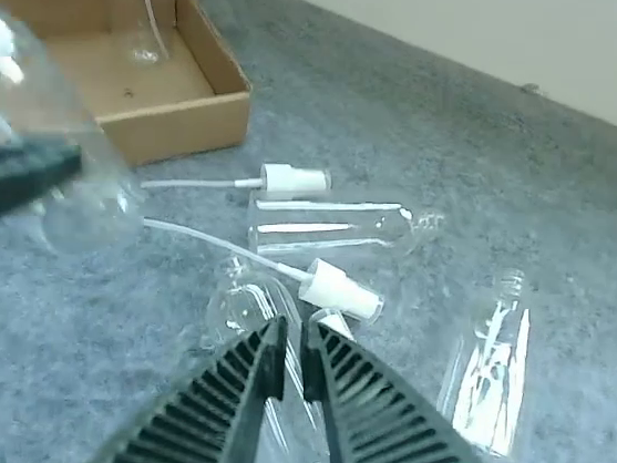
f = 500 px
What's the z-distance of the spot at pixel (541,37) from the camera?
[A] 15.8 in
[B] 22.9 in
[A]
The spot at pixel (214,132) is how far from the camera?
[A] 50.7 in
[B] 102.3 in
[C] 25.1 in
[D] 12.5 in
[D]
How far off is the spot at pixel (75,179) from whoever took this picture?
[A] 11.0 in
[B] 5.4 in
[B]
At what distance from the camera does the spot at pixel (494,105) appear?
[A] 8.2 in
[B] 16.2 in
[B]
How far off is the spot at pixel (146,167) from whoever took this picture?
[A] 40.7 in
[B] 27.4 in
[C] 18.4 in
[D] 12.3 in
[D]
